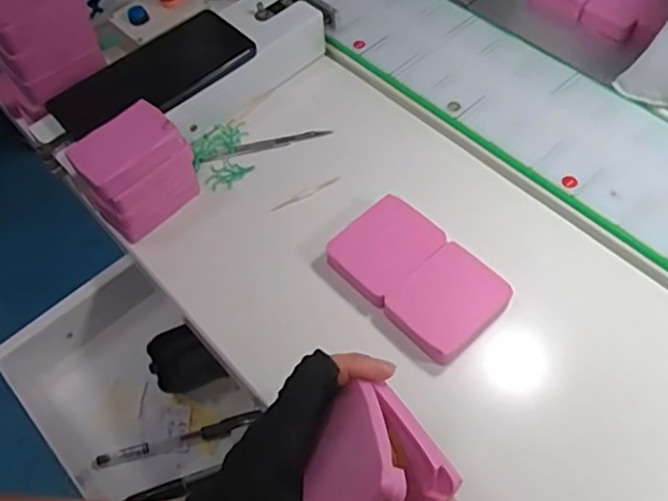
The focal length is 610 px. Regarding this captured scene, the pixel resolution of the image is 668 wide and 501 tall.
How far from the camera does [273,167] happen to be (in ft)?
1.644

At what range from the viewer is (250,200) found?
487 mm

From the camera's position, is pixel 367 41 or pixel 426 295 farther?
pixel 367 41

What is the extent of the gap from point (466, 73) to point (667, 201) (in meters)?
0.194

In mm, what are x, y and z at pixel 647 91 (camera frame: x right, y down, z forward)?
(259, -132, 507)

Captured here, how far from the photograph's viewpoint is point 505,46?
21.88 inches

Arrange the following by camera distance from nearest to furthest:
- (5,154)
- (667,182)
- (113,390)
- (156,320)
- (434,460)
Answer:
(434,460), (667,182), (113,390), (156,320), (5,154)

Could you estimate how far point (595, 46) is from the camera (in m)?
0.579

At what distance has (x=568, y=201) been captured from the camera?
0.461m

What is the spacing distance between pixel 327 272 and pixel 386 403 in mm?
153

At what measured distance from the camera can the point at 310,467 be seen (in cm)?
30.3

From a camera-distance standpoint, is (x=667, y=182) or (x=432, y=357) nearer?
(x=432, y=357)

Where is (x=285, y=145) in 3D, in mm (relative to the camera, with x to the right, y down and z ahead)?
(-41, -89, 514)

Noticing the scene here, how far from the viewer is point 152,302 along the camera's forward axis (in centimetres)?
55.4

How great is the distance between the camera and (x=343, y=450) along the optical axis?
0.971 ft

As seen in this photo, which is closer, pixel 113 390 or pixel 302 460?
pixel 302 460

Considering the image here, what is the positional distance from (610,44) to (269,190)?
13.73 inches

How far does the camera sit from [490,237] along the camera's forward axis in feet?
2.600

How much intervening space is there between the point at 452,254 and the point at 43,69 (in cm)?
35.4

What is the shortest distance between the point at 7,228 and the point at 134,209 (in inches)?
49.45

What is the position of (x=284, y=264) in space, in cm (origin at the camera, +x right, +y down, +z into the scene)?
(-3.7, 1.0, 45.2)

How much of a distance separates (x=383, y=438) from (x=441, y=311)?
0.142 meters

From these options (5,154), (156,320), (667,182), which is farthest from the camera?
(5,154)
